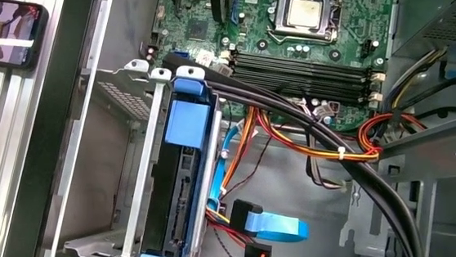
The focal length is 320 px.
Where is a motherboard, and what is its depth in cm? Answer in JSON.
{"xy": [297, 29], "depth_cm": 33.4}
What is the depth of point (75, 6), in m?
0.19
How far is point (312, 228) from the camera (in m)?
0.33
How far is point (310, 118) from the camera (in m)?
0.26
